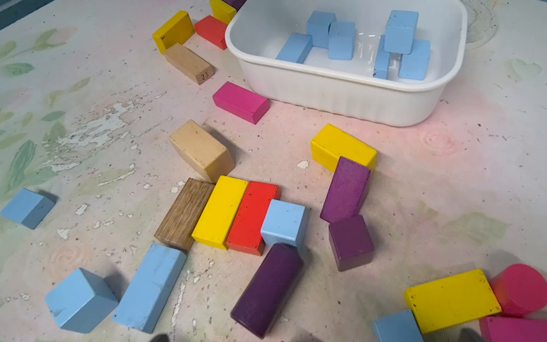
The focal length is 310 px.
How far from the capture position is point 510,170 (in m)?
0.271

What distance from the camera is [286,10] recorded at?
0.418 metres

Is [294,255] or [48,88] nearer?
[294,255]

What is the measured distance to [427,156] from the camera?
292 mm

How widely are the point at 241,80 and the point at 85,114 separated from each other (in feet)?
0.632

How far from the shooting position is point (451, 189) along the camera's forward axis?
270mm

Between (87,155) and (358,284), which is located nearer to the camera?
(358,284)

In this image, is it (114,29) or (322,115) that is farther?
(114,29)

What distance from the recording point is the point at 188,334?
0.246m

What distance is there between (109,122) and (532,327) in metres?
0.446

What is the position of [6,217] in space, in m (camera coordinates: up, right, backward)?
(-0.041, -0.249, -0.319)

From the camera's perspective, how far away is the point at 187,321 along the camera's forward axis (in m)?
0.251

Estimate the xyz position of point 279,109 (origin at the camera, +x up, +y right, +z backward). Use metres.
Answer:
(0.067, 0.009, -0.359)

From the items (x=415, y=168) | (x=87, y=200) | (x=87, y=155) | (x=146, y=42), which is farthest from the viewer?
(x=146, y=42)

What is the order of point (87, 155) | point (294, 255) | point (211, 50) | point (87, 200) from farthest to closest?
point (211, 50), point (87, 155), point (87, 200), point (294, 255)

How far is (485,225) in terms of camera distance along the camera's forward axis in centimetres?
24.8

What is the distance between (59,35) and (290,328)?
533 millimetres

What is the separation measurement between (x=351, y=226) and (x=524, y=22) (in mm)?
389

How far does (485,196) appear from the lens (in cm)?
26.1

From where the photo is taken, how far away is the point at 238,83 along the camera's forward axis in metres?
0.397

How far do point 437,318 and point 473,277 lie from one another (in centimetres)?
4.2

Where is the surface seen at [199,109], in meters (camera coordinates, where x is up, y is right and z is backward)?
(0.068, -0.085, -0.379)

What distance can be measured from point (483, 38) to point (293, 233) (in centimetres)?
34.7
